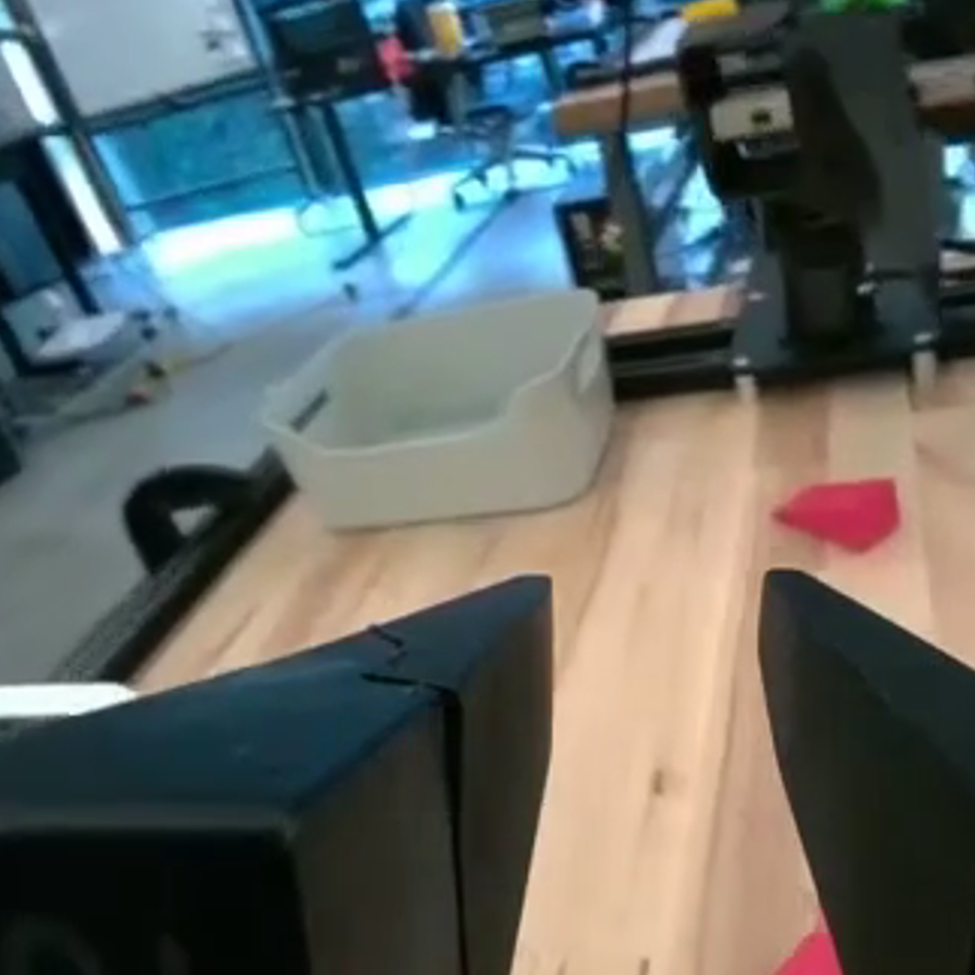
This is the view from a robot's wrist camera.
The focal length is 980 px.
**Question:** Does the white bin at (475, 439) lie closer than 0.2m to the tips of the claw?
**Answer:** No.

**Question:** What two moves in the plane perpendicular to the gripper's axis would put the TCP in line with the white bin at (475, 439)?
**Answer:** 0.060m to the left, 0.126m down.

